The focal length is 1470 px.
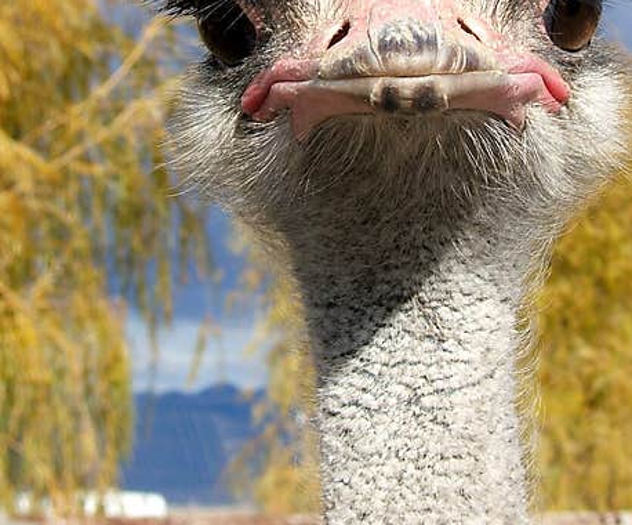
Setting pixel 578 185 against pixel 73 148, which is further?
pixel 73 148

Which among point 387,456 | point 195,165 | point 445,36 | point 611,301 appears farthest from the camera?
point 611,301

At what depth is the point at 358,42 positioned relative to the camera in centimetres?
151

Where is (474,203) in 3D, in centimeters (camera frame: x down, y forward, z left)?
(-7, 186, -20)

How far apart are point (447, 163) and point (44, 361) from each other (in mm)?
5840

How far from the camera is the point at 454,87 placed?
1.49 meters

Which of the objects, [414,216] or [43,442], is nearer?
[414,216]

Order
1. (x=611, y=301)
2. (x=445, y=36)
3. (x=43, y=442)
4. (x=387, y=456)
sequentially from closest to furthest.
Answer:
(x=445, y=36), (x=387, y=456), (x=43, y=442), (x=611, y=301)

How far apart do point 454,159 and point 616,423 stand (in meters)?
8.56

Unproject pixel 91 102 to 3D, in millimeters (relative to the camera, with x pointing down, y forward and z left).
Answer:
(-865, 8014, 1212)

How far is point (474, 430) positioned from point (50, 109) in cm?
658

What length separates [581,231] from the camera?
35.2 feet

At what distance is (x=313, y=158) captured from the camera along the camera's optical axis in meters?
1.86

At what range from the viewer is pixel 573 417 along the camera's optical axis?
10042mm

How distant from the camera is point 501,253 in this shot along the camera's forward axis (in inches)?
75.1

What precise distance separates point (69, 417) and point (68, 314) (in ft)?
1.83

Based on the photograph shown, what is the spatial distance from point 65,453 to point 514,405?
5.79 metres

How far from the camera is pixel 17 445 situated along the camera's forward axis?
736cm

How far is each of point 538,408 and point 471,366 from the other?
570 mm

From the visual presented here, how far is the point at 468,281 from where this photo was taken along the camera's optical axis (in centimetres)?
185

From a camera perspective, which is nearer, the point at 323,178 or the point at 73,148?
the point at 323,178

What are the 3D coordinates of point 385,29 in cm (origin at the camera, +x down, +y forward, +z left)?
(-24, 147, -7)

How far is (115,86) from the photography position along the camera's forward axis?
8176 mm
